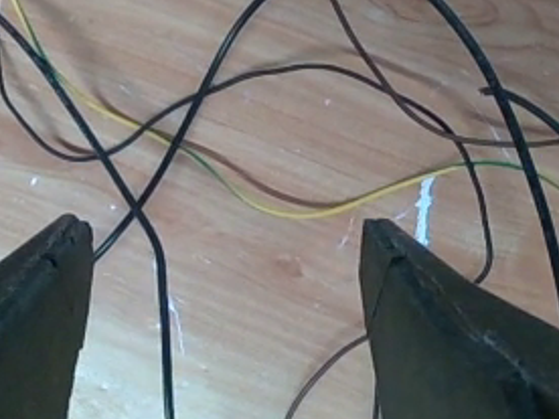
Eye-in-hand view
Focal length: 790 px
- Nearer to camera: the point at <31, 322>, or the point at <517, 278>?
A: the point at <517, 278> B: the point at <31, 322>
- B: the point at <31, 322>
- What is the distance between the point at <148, 363> and the point at <98, 77>, measured point to point?
A: 21 centimetres B: 14 centimetres C: 7 centimetres D: 10 centimetres
- D: 10 centimetres
- What is the depth value of the point at <148, 363>?
A: 28 centimetres B: 230 centimetres C: 56 centimetres D: 113 centimetres
- A: 28 centimetres
- What's the distance from my viewpoint to the point at <541, 243>?
A: 55 centimetres B: 26 centimetres
- B: 26 centimetres
- how far away is the point at <98, 77> from the camera in this shot
A: 104 centimetres B: 206 centimetres C: 27 centimetres D: 53 centimetres
- C: 27 centimetres
